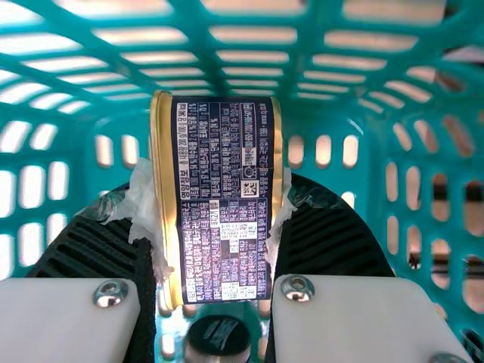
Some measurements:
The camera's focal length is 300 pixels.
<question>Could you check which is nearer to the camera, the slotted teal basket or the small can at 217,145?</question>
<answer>the small can</answer>
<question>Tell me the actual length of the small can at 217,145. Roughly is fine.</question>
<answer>8 centimetres</answer>
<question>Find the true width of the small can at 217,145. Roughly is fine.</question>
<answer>5 centimetres</answer>
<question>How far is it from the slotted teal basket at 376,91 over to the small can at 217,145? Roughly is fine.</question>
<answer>8 centimetres</answer>
